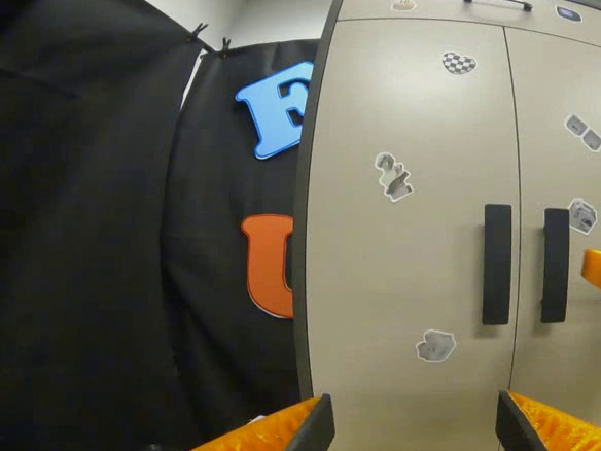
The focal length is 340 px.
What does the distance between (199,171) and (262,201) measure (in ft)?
0.738

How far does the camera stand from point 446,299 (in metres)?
0.332

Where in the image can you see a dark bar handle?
(497, 1)

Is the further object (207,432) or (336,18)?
(207,432)

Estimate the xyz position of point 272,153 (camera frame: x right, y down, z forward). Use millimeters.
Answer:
(-87, -219, 891)

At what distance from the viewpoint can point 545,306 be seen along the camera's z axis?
271mm

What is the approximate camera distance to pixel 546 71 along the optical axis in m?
0.312

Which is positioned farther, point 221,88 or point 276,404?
point 221,88

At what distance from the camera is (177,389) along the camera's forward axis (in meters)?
0.797

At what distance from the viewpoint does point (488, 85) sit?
0.337 metres

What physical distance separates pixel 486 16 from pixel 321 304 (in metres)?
0.521

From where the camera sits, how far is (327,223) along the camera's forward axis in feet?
1.230

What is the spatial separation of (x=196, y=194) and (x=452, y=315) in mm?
769

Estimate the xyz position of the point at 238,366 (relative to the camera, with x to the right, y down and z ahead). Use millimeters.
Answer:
(-201, 419, 832)

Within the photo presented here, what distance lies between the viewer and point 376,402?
34.8 centimetres

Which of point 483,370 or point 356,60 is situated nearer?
point 483,370

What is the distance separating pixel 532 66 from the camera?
1.047 ft

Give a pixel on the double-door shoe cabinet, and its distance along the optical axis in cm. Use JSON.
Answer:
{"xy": [408, 376], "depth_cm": 33.9}

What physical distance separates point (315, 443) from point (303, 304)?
0.267 m
